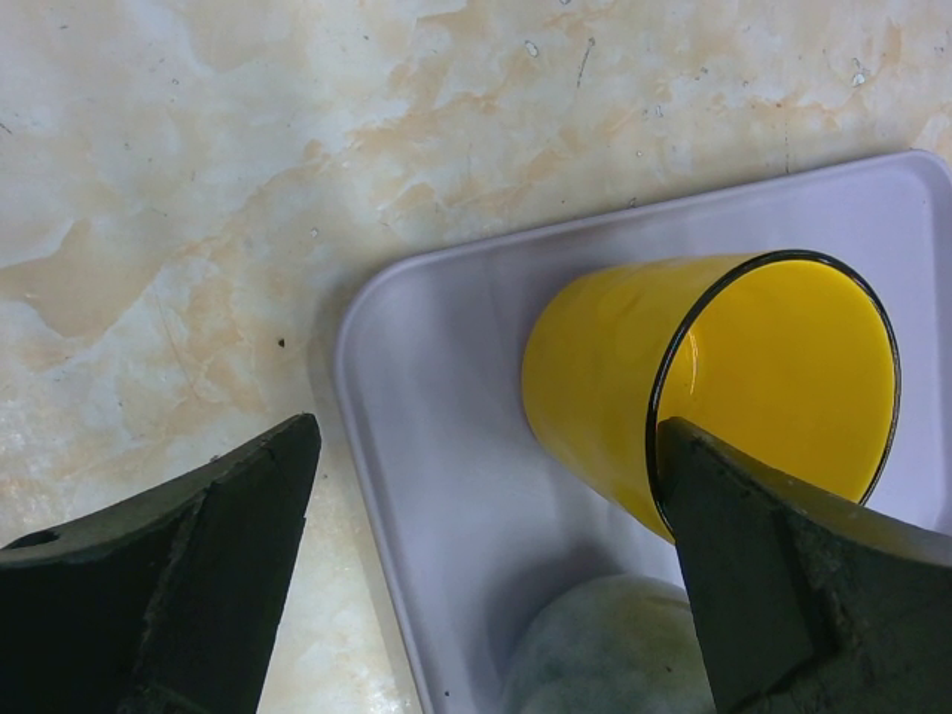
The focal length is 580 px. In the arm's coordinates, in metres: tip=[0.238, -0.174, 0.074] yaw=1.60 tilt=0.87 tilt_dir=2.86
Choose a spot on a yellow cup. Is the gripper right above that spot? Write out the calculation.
Yellow cup: pixel (699, 387)
Spot straight below the gripper: (431, 403)
Gap right in the picture ≈ 0.106 m
Gap up in the picture ≈ 0.002 m
Picture right, in the arm's axes = (cos(yaw), sin(yaw)) = (cos(1.60), sin(1.60)) = (-0.029, 1.000)
Picture up, in the arm's axes = (-sin(yaw), cos(yaw)) = (-1.000, -0.029)
Move = gap right × picture right + gap up × picture up = 0.106 × (-0.029, 1.000) + 0.002 × (-1.000, -0.029) = (-0.005, 0.106) m
Target = tip + move = (0.238, -0.174) + (-0.005, 0.106) = (0.233, -0.068) m
Distance to move = √((-0.005)² + 0.106²) = 0.106 m
Lined up (within 0.02 m)? 0.106 ≥ 0.02, so no
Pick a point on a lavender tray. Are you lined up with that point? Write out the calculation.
Lavender tray: pixel (433, 448)
Spot straight below the gripper: (431, 403)
Gap right in the picture ≈ 0.001 m
Gap up in the picture ≈ -0.016 m
Picture right, in the arm's axes = (cos(yaw), sin(yaw)) = (cos(1.60), sin(1.60)) = (-0.029, 1.000)
Picture up, in the arm's axes = (-sin(yaw), cos(yaw)) = (-1.000, -0.029)
Move = gap right × picture right + gap up × picture up = 0.001 × (-0.029, 1.000) + (-0.016) × (-1.000, -0.029) = (0.016, 0.001) m
Target = tip + move = (0.238, -0.174) + (0.016, 0.001) = (0.254, -0.173) m
Distance to move = √(0.016² + 0.001²) = 0.016 m
Lined up (within 0.02 m)? 0.016 < 0.02, so yes
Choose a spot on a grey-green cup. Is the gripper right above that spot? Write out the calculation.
Grey-green cup: pixel (640, 655)
Spot straight below the gripper: (431, 403)
Gap right in the picture ≈ 0.050 m
Gap up in the picture ≈ -0.072 m
Picture right, in the arm's axes = (cos(yaw), sin(yaw)) = (cos(1.60), sin(1.60)) = (-0.029, 1.000)
Picture up, in the arm's axes = (-sin(yaw), cos(yaw)) = (-1.000, -0.029)
Move = gap right × picture right + gap up × picture up = 0.050 × (-0.029, 1.000) + (-0.072) × (-1.000, -0.029) = (0.071, 0.052) m
Target = tip + move = (0.238, -0.174) + (0.071, 0.052) = (0.309, -0.122) m
Distance to move = √(0.071² + 0.052²) = 0.088 m
Lined up (within 0.02 m)? 0.088 ≥ 0.02, so no
